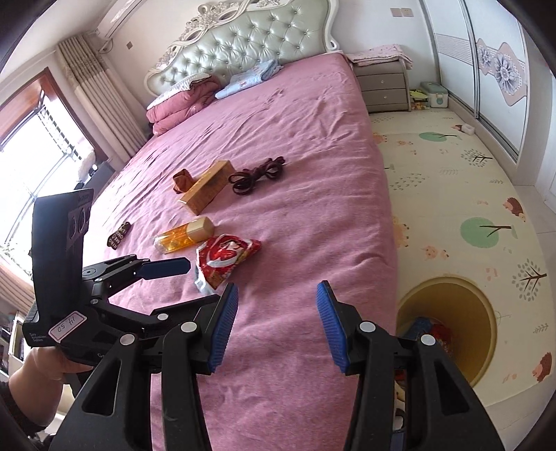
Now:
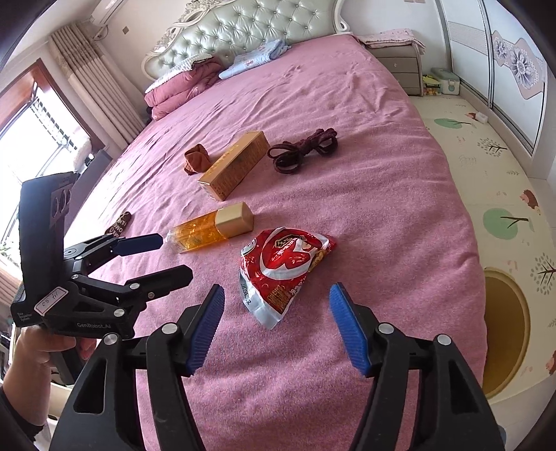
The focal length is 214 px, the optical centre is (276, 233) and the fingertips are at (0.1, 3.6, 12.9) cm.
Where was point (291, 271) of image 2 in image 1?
[223, 262]
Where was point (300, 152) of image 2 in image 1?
[252, 178]
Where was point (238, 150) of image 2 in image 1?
[209, 176]
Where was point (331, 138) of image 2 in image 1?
[277, 166]
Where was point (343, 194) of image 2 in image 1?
[275, 210]
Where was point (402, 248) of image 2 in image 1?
[307, 250]
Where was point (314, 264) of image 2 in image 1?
[241, 259]
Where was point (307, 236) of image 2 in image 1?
[239, 240]
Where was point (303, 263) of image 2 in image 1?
[231, 257]
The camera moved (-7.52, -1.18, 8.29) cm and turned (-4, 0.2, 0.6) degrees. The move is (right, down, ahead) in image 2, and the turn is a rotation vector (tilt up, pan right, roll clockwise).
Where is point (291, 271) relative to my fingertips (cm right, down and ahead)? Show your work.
Match in image 1: (223, 262)
Lens distortion: small
Without the rotation = (223, 262) rotated by (4, -0.2, -0.6) degrees = (223, 247)
Shift in x = 223 - 291 = -68 px
Pixels from centre = 223 - 276 = -53 px
Depth = (focal length * move right - pixels from centre * move ahead) / shift = (214 * (-7.52) - (-53) * 8.29) / (-68) = (-1609.28 - (-439.37)) / (-68) = -1169.91 / (-68) = 17.2 cm
Right of the camera = (x - centre x) * depth / focal length = (291 - 276) * 17.2 / 214 = 1.2 cm
Down from the camera = (y - centre y) * depth / focal length = (271 - 233) * 17.2 / 214 = 3.1 cm
Offset = (right, down, depth) - fingertips = (1.2, 3.1, 17.2) - (0.1, 3.6, 12.9) = (1.1, -0.5, 4.3) cm
Would the fingertips close on that exact spot? no
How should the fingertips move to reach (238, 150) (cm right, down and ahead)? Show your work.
Match in image 1: (209, 176)
Lens distortion: too large to triangulate
Depth by eye ≈ 29.6 cm
Right of the camera ≈ -5.7 cm
Down from the camera ≈ -12.3 cm
Offset = (right, down, depth) - fingertips = (-5.7, -12.3, 29.6) - (0.1, 3.6, 12.9) = (-5.8, -15.9, 16.7) cm
Would the fingertips close on that exact spot? no
